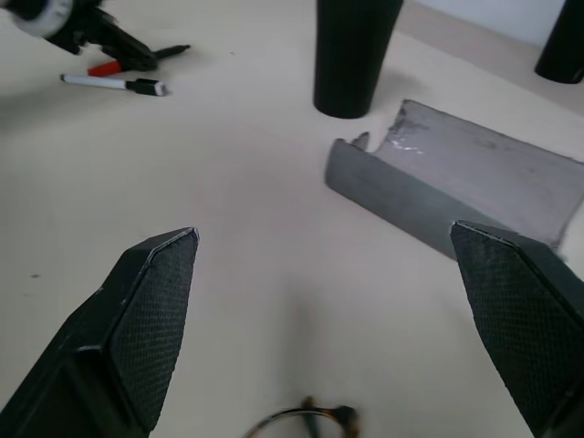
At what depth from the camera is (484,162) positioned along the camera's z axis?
27.8cm

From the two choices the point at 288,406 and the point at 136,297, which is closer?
the point at 136,297

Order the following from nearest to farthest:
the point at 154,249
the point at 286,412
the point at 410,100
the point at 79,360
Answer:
the point at 79,360, the point at 154,249, the point at 286,412, the point at 410,100

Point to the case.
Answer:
(465, 182)

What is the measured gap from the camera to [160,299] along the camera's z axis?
73 mm

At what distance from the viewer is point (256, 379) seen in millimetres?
161

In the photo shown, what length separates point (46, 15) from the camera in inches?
11.59

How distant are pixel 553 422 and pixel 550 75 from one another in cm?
54.1

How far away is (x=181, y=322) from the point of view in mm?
86

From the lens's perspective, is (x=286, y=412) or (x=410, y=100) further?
(x=410, y=100)

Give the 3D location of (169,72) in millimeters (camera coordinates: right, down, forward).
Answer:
(-132, -162, 399)

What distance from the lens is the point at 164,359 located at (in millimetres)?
74

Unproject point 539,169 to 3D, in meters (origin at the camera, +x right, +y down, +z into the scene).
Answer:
(0.181, -0.035, 0.257)

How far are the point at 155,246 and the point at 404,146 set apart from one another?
275 millimetres

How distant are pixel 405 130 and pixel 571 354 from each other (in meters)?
0.27

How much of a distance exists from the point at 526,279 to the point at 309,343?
12.2 centimetres

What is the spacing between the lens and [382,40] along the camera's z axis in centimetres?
31.2

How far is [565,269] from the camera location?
6.7cm
